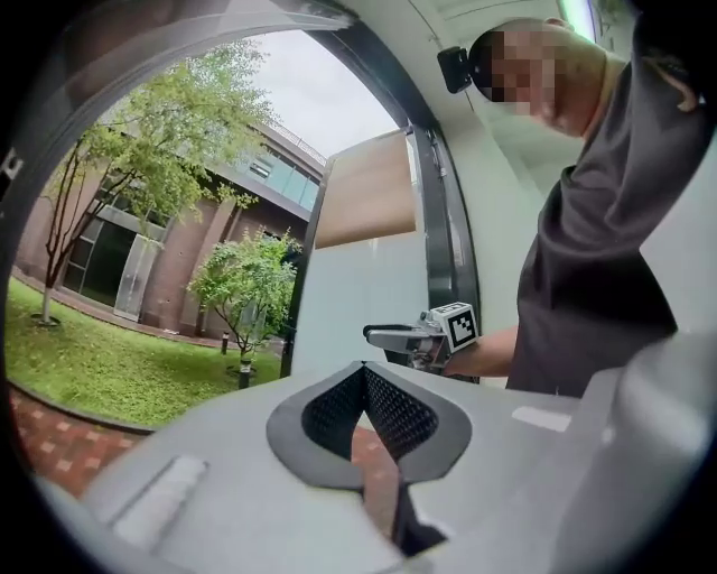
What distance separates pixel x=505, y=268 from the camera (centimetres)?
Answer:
Somewhere near 52.4 centimetres.
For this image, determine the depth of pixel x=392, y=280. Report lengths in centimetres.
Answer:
I'd say 66.9 centimetres.
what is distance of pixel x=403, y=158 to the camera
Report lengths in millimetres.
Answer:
The camera is 834 millimetres from pixel x=403, y=158.
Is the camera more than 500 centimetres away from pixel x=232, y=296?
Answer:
No.
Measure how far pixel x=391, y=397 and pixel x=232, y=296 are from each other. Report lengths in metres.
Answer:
That's roughly 3.158 metres.
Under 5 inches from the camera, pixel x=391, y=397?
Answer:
Yes.
